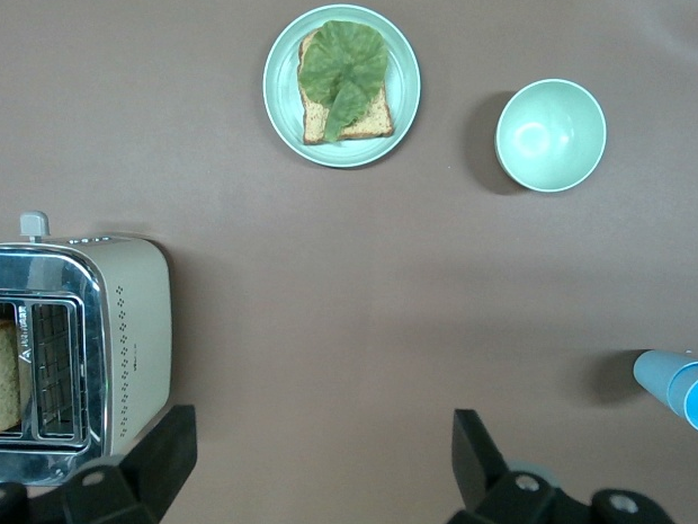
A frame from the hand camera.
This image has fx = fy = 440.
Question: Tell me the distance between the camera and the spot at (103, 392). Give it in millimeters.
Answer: 441 millimetres

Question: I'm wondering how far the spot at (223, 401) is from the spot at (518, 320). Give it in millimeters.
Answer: 435 millimetres

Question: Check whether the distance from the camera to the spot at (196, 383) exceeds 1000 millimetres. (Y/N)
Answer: N

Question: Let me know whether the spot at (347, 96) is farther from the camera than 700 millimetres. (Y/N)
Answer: N

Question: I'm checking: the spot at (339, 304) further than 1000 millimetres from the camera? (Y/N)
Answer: N

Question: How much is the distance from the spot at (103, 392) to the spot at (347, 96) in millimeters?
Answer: 431 millimetres

